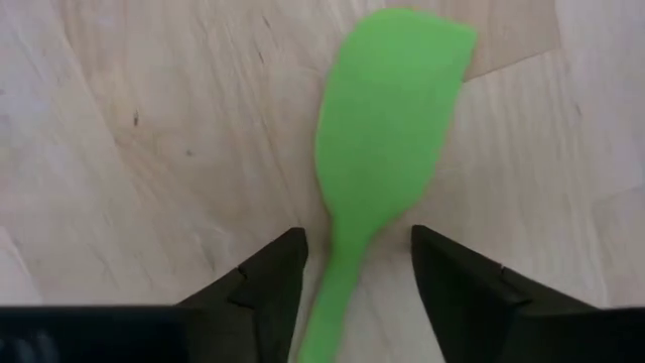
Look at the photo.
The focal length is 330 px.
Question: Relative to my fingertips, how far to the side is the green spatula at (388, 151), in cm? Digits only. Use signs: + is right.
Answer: +0.7

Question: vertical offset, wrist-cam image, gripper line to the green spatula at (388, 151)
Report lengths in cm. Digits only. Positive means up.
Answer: +3.3

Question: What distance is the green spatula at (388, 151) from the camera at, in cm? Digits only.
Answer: 8.8

